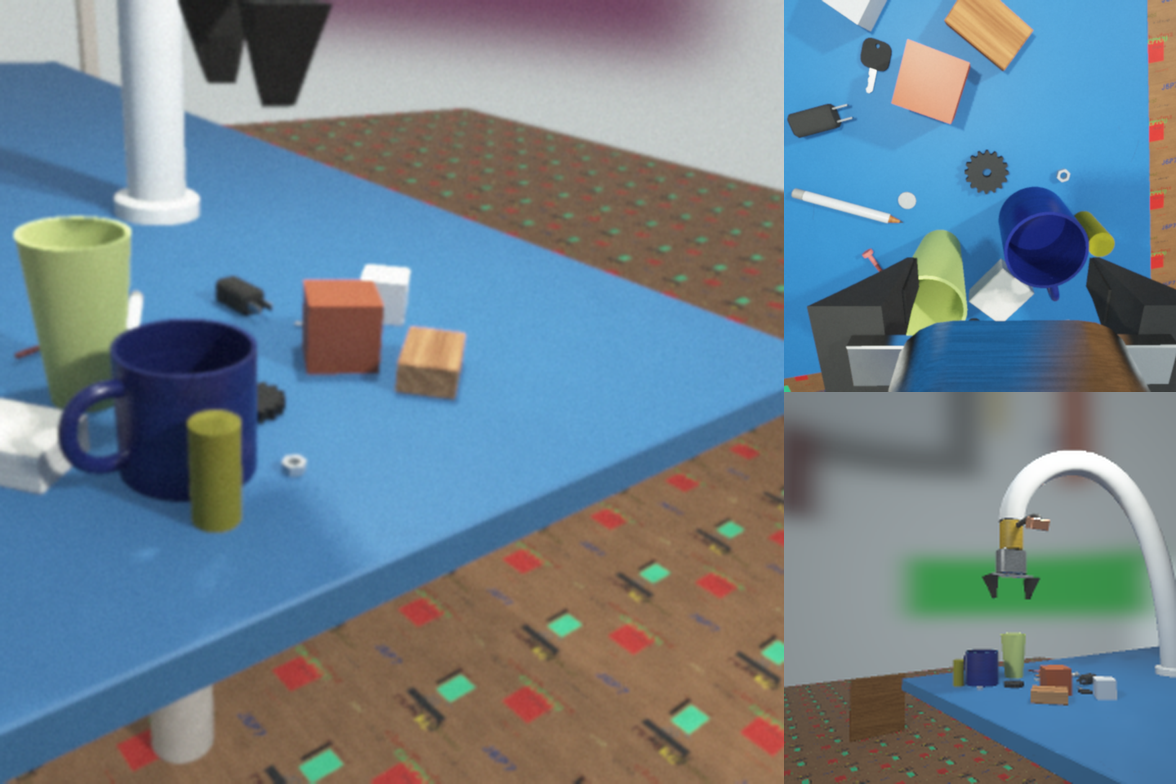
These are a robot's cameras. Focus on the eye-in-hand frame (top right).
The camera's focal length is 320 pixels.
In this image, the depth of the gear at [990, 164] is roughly 345 mm.
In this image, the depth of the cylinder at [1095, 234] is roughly 317 mm.
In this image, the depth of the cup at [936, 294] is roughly 341 mm.
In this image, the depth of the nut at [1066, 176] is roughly 356 mm.
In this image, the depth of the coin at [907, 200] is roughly 364 mm.
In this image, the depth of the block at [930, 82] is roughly 276 mm.
